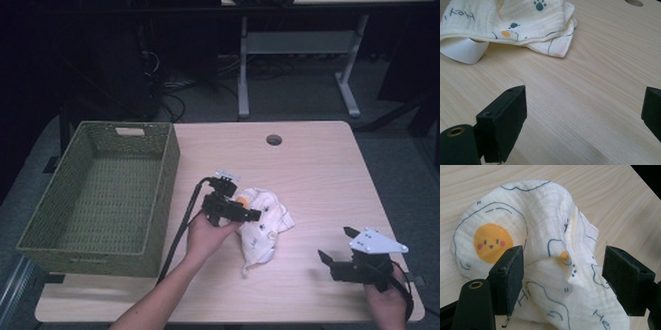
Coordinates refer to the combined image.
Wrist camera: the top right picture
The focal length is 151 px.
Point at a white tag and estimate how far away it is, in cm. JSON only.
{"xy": [461, 50], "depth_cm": 15.4}
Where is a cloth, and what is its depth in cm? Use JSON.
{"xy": [506, 20], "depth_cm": 19.7}
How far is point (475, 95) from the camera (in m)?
0.143
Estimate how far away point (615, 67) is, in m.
0.200
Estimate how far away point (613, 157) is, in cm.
12.6
